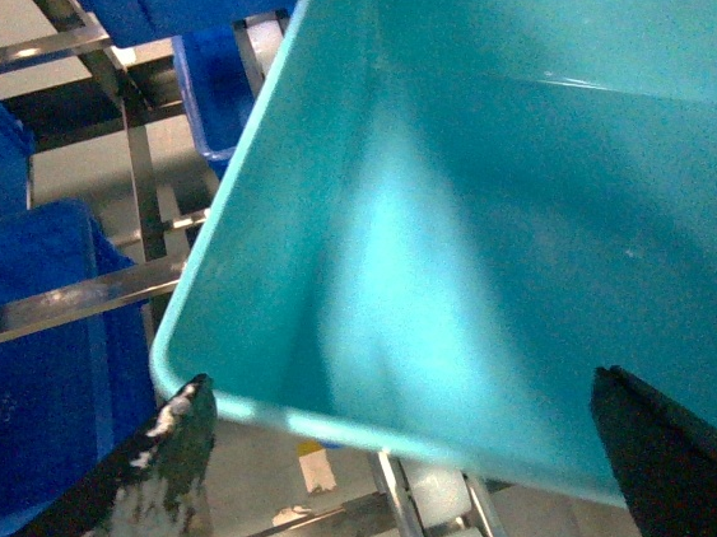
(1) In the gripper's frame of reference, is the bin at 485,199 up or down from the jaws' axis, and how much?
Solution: Down: 23 millimeters.
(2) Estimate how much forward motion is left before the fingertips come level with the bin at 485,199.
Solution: 152 millimeters.
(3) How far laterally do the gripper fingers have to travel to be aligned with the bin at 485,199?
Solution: Right: 49 millimeters.
